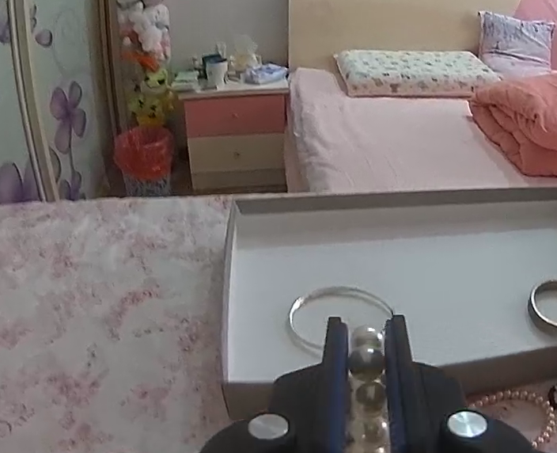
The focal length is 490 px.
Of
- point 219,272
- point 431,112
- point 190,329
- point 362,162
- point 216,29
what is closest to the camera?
point 190,329

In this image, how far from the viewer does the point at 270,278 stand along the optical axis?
1.236 ft

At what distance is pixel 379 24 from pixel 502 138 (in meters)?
1.017

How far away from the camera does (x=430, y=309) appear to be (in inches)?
13.15

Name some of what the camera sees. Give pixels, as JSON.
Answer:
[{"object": "pearl strand", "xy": [366, 430]}, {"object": "pinkish pearl bracelet", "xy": [527, 406]}, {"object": "thin silver bangle", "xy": [341, 307]}]

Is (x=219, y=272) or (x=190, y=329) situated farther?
(x=219, y=272)

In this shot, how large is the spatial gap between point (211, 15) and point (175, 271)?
2048 millimetres

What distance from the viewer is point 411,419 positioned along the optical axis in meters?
0.080

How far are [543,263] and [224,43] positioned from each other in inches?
83.26

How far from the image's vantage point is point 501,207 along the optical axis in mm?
429

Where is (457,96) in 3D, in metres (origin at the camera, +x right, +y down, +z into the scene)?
(0.714, -0.531, 1.823)

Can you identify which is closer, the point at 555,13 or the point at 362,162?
the point at 362,162

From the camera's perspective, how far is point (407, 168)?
50.65 inches

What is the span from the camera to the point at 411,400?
84 mm

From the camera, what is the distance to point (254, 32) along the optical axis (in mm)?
2197

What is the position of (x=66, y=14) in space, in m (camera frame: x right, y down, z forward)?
(-0.873, -0.809, 1.665)

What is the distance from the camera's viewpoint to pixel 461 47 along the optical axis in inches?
84.99

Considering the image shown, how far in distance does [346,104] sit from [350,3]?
65.2 centimetres
